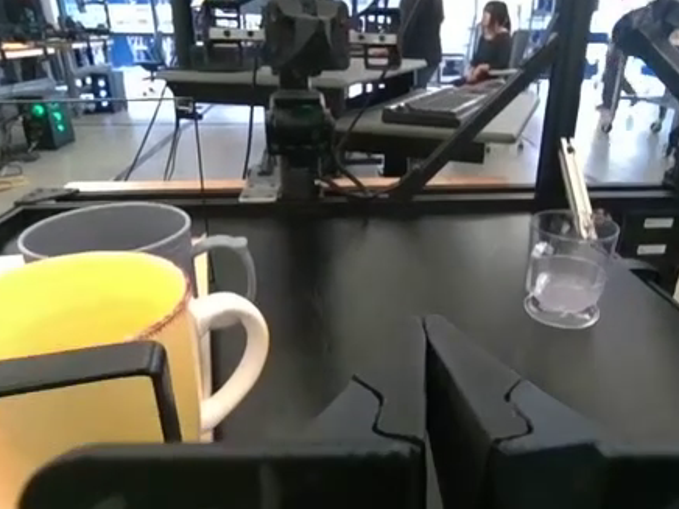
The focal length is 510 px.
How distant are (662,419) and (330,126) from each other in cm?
50.9

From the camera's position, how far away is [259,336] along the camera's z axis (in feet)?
0.787

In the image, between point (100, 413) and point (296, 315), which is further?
point (296, 315)

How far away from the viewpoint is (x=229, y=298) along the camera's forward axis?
0.760ft

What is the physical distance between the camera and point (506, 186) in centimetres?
74.4

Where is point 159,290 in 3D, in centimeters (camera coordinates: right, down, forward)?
(-7.4, 1.5, 21.5)

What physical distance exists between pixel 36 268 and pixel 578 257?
369mm

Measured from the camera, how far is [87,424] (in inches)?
6.53

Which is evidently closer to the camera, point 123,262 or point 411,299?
point 123,262

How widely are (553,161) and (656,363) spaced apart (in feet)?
1.231

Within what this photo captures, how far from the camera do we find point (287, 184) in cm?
70.4

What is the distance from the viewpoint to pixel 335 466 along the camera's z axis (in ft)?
0.115

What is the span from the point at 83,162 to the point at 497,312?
151.53 inches

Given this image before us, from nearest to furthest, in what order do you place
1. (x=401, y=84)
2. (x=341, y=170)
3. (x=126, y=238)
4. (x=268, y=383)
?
(x=126, y=238) < (x=268, y=383) < (x=341, y=170) < (x=401, y=84)

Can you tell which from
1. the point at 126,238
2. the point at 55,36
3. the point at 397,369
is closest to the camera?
the point at 397,369

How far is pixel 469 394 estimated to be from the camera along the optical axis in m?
0.069

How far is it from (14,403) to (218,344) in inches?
10.33

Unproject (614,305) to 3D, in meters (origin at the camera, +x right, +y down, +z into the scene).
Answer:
(0.264, 0.049, 0.463)

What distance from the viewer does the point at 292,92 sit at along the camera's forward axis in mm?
652

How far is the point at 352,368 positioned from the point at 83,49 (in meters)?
5.194

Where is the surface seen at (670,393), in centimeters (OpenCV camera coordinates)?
(24.5, 10.3, 35.3)

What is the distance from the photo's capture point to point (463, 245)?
59.6 cm

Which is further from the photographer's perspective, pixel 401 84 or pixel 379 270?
pixel 401 84
